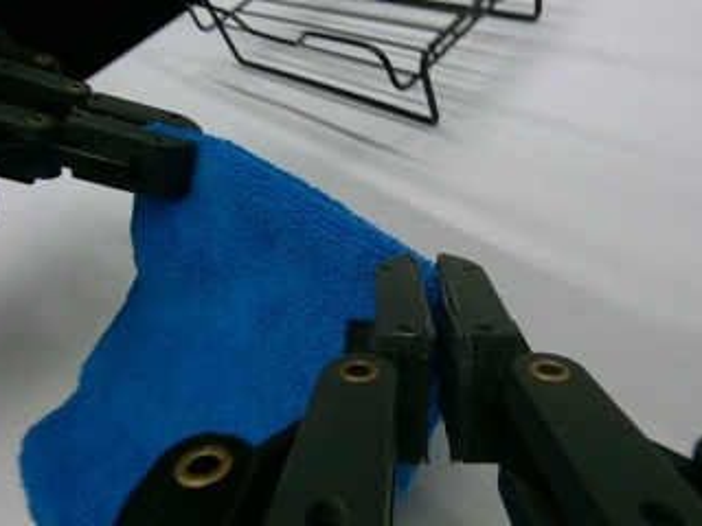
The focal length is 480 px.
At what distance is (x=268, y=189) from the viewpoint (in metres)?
0.159

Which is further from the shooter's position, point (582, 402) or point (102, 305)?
point (102, 305)

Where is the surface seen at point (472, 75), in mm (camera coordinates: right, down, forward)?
(73, -112, 279)

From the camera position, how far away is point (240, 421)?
16.9 cm

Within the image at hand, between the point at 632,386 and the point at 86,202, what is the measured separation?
0.334 metres

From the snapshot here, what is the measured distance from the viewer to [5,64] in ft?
0.600

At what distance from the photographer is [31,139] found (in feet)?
0.513

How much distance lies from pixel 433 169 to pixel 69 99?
15.9 cm

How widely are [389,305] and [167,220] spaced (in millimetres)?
133

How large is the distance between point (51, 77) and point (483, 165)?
0.610 feet

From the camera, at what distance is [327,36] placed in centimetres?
35.3

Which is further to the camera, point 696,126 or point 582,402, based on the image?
point 696,126

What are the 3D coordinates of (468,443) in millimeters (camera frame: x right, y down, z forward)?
(19, 29, 76)

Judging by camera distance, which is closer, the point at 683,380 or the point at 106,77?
the point at 683,380

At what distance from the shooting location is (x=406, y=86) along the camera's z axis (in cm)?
28.7

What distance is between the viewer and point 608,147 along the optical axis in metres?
0.215

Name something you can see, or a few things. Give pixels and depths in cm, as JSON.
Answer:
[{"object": "blue cloth", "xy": [248, 318], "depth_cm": 16.7}]

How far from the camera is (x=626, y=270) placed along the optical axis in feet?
0.581
